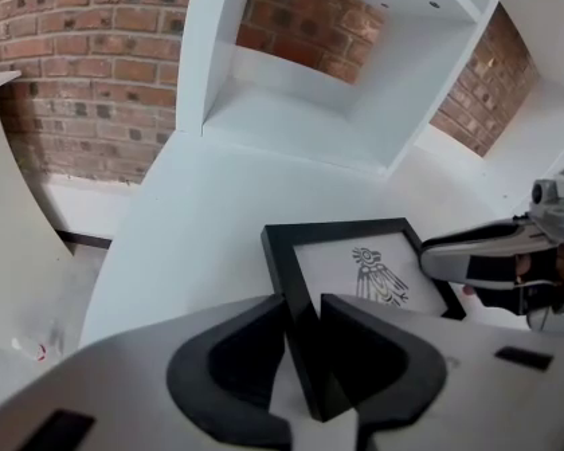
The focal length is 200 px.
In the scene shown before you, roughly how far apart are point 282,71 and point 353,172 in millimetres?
261

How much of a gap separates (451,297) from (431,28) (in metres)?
0.339

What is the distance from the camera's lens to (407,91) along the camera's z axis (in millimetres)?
218

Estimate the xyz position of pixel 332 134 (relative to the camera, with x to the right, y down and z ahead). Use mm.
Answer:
(77, -139, 285)

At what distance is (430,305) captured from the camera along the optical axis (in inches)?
5.51

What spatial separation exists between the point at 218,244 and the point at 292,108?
0.280 meters

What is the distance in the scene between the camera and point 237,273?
5.01 inches

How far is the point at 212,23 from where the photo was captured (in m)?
0.115

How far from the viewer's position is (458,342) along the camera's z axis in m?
0.050

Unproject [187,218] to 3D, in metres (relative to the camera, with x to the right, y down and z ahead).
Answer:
(-0.067, -0.004, 0.139)

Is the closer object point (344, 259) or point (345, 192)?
point (344, 259)

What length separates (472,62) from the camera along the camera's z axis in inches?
13.70

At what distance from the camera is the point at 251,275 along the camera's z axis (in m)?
0.129

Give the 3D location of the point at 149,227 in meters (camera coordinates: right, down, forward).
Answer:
(-0.088, 0.003, 0.125)

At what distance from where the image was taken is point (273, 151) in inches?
8.64

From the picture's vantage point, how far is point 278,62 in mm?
312

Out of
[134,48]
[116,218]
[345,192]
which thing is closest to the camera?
[345,192]

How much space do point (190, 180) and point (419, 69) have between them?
1.050 ft

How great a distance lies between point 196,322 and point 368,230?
13.6 centimetres

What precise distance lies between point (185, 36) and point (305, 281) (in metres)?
0.218

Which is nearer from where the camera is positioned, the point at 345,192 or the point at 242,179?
the point at 242,179

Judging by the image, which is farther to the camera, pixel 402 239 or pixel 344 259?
pixel 402 239

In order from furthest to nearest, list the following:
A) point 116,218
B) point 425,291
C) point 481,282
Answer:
point 116,218, point 425,291, point 481,282
